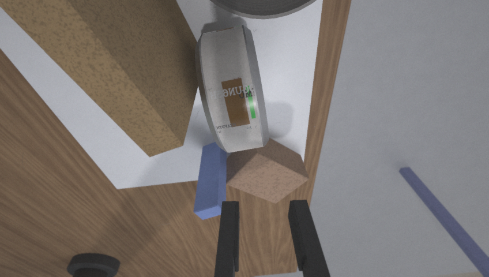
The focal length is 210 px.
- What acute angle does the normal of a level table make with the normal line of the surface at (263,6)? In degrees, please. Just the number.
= 72
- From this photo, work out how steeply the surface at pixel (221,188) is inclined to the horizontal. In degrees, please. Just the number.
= 90
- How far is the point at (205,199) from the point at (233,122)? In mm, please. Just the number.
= 93
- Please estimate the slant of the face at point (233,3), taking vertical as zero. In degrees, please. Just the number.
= 13
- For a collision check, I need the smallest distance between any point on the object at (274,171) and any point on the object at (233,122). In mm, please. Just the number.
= 26
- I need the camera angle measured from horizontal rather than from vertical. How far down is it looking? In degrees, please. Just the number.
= 50
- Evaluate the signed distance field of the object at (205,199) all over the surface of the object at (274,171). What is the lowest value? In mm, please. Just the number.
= 9
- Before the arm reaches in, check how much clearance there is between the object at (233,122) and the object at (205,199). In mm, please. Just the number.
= 38
